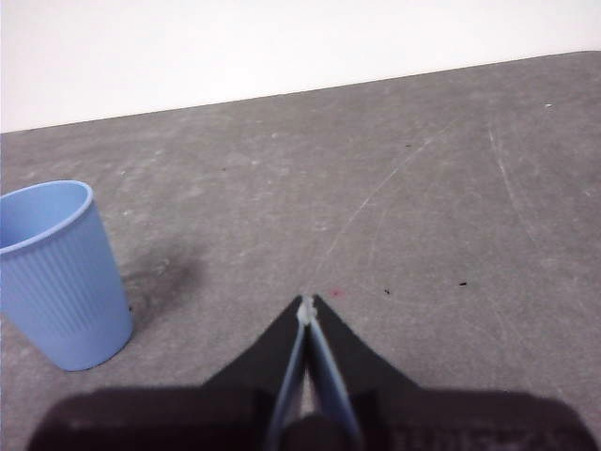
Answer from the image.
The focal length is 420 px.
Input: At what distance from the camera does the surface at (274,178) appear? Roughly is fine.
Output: 47 cm
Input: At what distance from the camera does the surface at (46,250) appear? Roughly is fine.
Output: 23 cm
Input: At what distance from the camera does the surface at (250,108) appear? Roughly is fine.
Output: 69 cm
